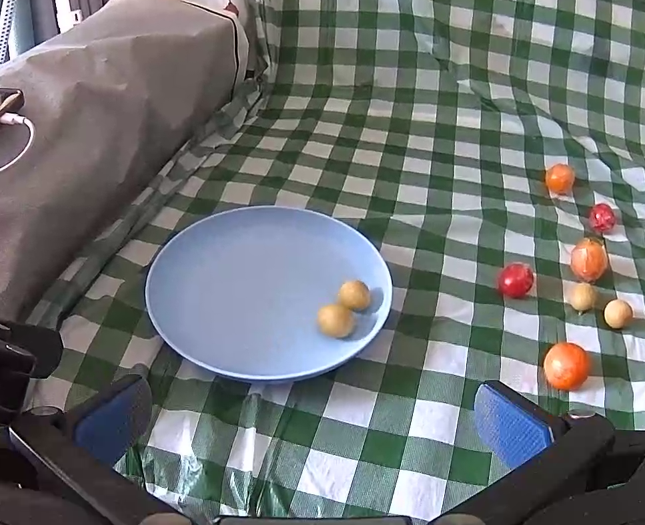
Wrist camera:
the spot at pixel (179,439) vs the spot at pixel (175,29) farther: The spot at pixel (175,29)
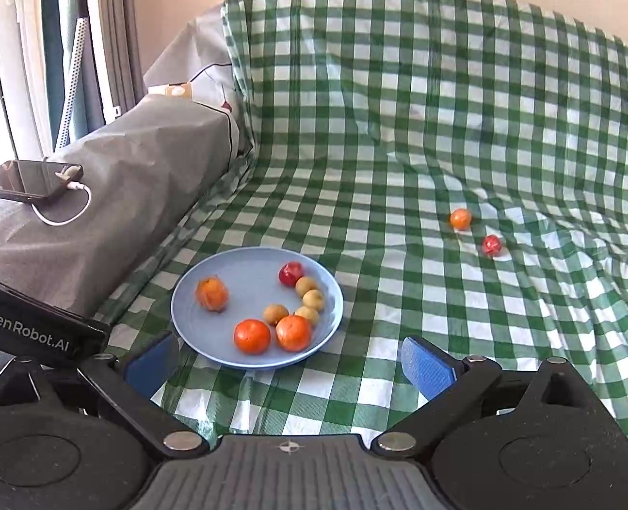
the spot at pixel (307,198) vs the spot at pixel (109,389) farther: The spot at pixel (307,198)
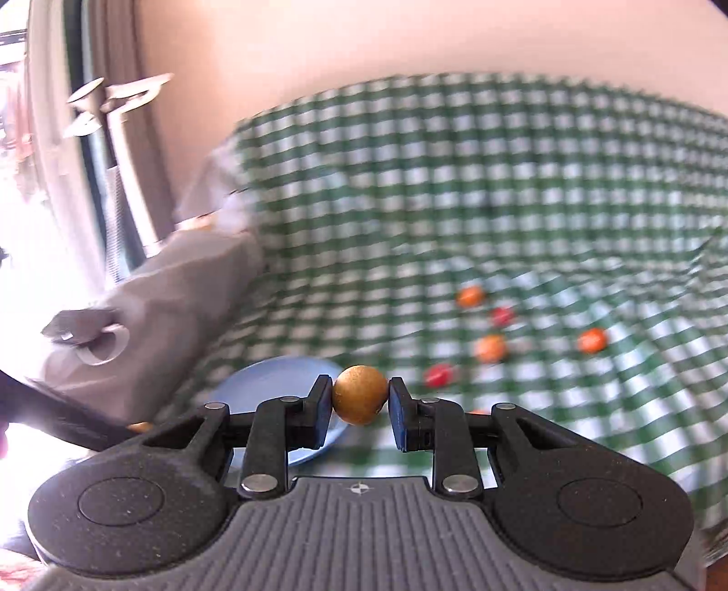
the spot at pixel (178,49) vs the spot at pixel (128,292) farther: The spot at pixel (178,49)
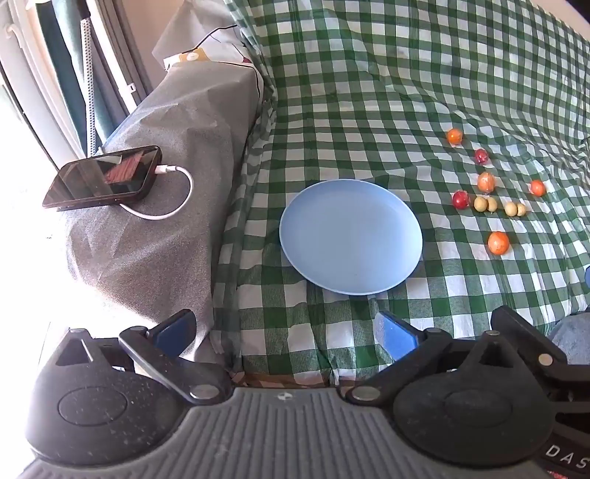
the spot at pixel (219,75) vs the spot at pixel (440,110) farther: The spot at pixel (440,110)
